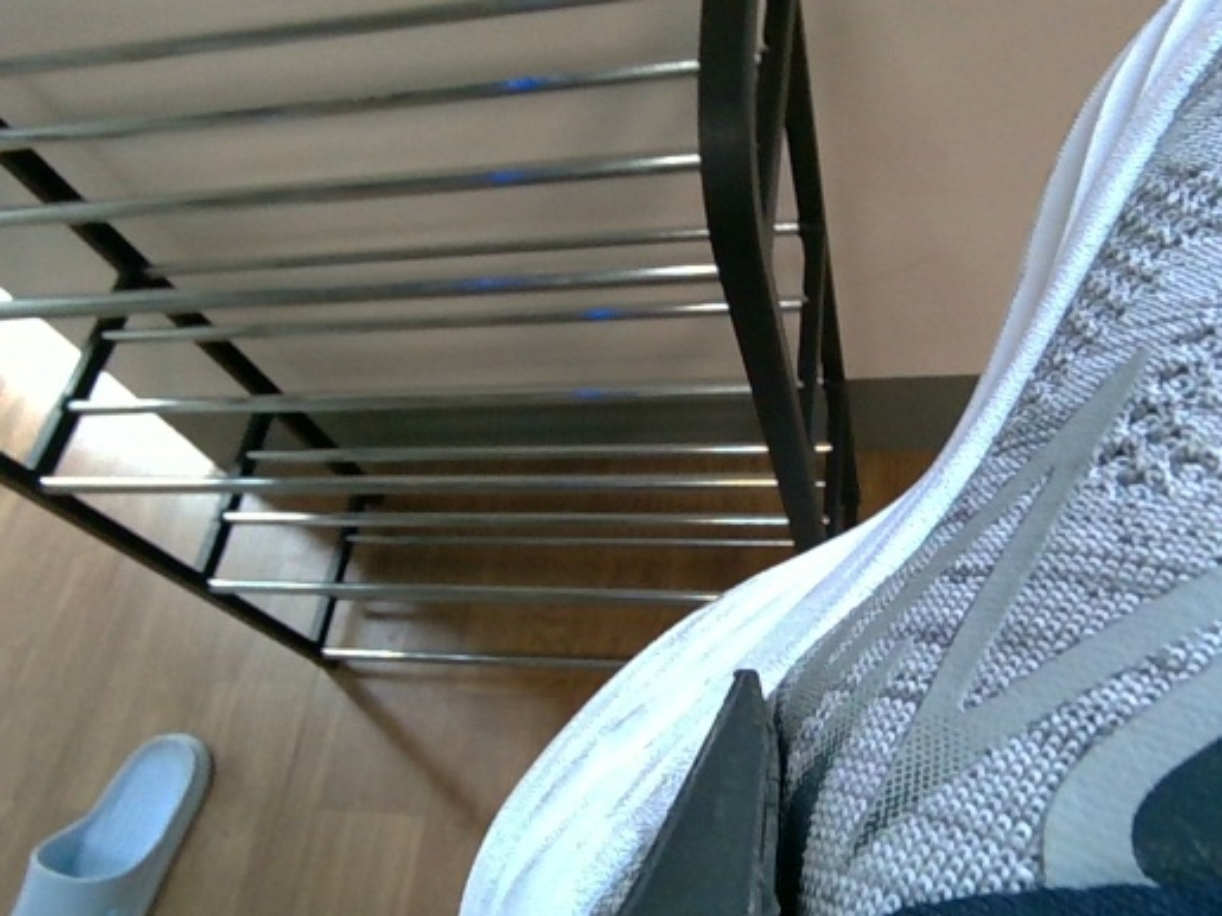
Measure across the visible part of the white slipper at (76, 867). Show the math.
Physical span ≈ 11.3 cm
Edge pixels: (36, 847), (150, 904)
Span in pixels = √((150 - 36)² + (904 - 847)²) = 127 px
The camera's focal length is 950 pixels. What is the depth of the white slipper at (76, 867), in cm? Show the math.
Depth = focal length · physical span / span in pixels = 950 · 11.3 / 127 = 84.5 cm
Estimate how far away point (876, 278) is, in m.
0.589
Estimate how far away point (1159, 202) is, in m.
0.104
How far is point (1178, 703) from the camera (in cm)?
6.2
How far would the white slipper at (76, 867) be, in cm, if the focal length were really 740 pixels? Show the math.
Depth = focal length · physical span / span in pixels = 740 · 11.3 / 127 = 65.8 cm
